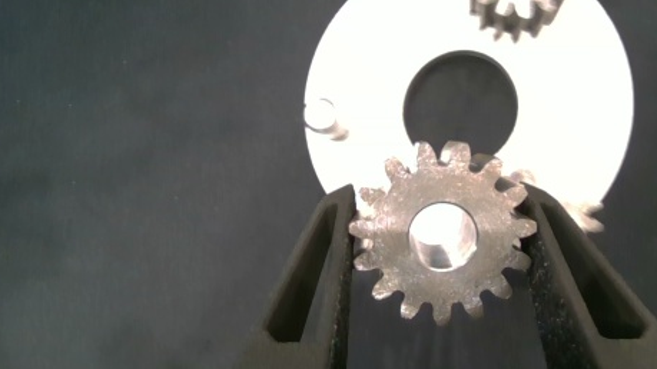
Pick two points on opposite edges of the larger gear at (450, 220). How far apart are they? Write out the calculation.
Actual size ~ 3.6 cm
Edge pixels: (402, 293), (492, 157)
Apparent size = sqrt((492 - 402)**2 + (293 - 157)**2) = 163 px
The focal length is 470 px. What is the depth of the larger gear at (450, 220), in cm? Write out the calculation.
Depth = focal length * actual size / apparent size = 470 * 3.6 / 163 = 10.4 cm
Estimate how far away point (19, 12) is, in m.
0.244
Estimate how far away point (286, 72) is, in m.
0.219
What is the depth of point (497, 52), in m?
0.195
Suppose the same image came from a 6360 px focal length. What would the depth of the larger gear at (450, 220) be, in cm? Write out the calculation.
Depth = focal length * actual size / apparent size = 6360 * 3.6 / 163 = 140.5 cm
